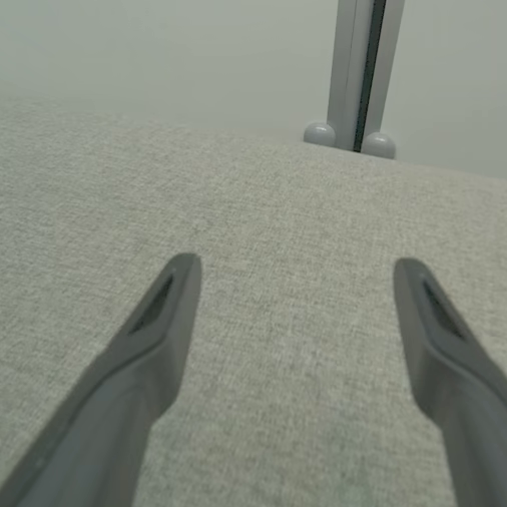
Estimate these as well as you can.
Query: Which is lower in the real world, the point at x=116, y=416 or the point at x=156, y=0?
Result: point at x=156, y=0
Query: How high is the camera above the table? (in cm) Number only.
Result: 12.2
